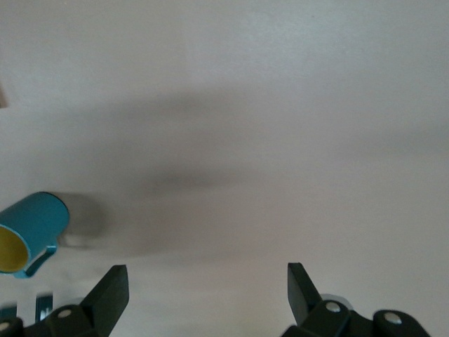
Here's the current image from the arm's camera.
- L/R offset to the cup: 249 millimetres to the left
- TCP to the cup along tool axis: 200 millimetres
